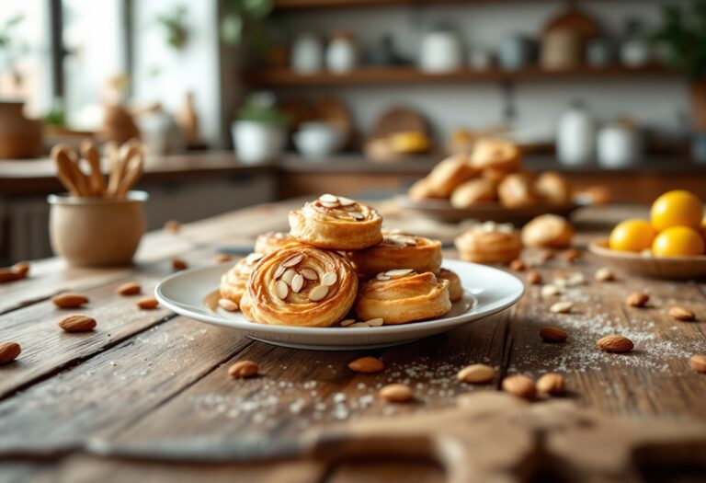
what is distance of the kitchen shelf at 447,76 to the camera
About 2.98 m.

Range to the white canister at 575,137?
About 2.77 m.

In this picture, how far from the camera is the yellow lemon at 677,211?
About 1.15 m.

